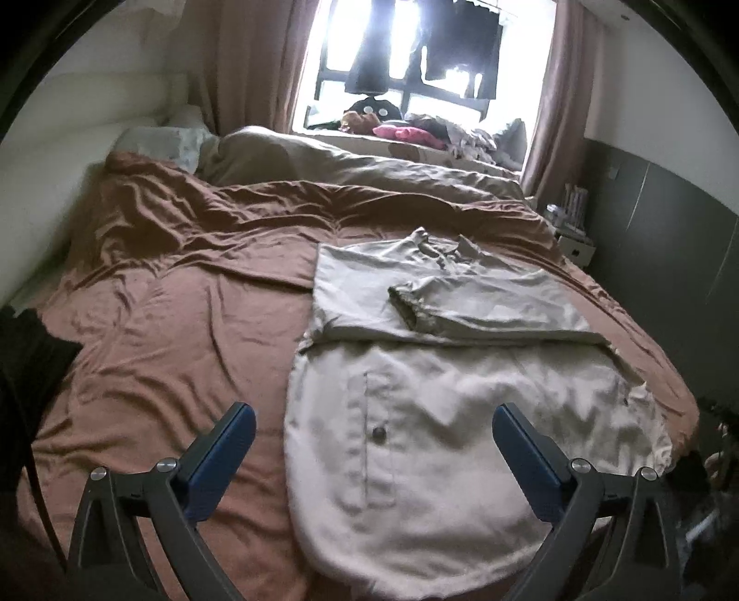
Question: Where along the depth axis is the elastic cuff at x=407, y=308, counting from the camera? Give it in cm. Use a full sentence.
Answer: The distance between the lens and the elastic cuff at x=407, y=308 is 45.0 cm.

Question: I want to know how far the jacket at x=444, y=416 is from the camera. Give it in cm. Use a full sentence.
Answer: As far as I can tell, the jacket at x=444, y=416 is 29.6 cm from the camera.

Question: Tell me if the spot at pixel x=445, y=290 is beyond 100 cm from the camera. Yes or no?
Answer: no

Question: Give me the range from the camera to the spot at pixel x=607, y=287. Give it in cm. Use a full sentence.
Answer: In camera coordinates, the spot at pixel x=607, y=287 has a depth of 128.4 cm.

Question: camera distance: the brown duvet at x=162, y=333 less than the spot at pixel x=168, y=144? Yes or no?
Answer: yes

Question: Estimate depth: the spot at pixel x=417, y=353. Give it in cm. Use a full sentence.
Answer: Along the camera's viewing axis, the spot at pixel x=417, y=353 is 38.1 cm out.

